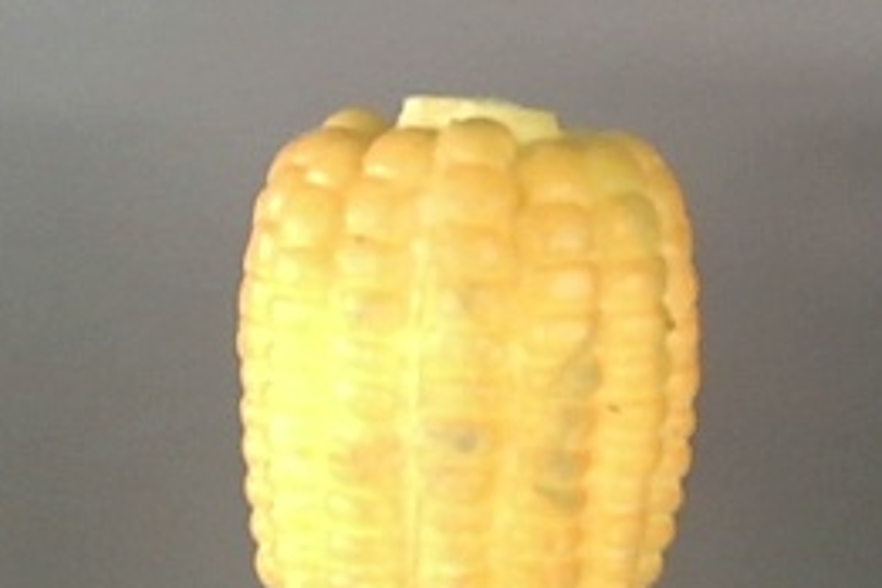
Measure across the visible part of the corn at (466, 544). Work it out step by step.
True span ≈ 4.3 cm
Endpoints: (258, 544), (664, 544)
Span in pixels = 664 - 258 = 406 px
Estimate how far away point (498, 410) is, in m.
0.13
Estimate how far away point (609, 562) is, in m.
0.14
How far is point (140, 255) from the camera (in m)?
0.34
